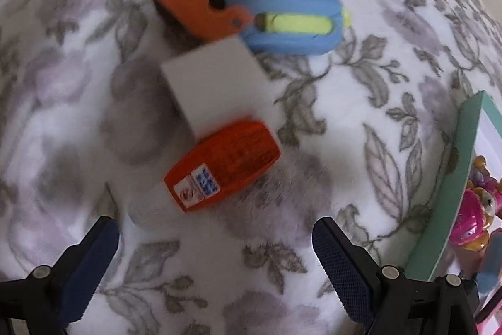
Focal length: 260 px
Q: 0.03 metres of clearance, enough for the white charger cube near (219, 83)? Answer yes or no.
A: no
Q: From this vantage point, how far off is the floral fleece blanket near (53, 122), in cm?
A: It's 13.5 centimetres away.
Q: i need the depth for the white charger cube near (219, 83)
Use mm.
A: About 112 millimetres.
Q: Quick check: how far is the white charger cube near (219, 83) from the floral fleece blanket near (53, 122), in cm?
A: ~10.5 centimetres
